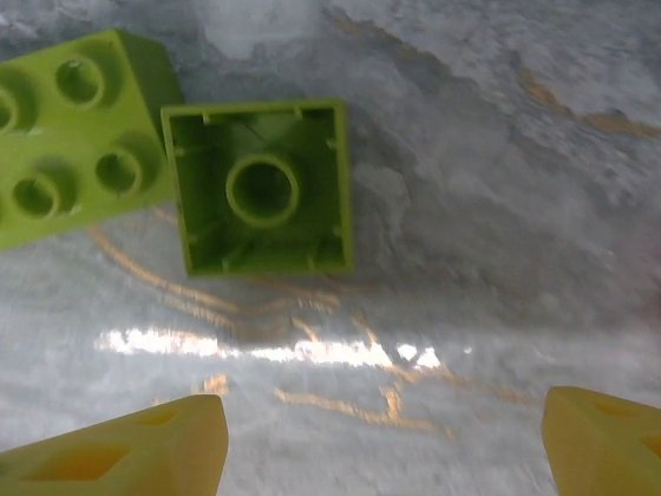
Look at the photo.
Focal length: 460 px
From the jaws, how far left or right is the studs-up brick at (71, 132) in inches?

left 2.3 in

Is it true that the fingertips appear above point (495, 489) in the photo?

yes

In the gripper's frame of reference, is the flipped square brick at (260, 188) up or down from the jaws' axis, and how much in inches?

up 1.5 in

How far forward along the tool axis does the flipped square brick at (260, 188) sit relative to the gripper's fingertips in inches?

1.1 in

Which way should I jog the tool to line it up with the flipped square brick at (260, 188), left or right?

left

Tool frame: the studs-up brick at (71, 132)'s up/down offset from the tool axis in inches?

up 2.1 in

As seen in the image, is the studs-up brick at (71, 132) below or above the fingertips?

above

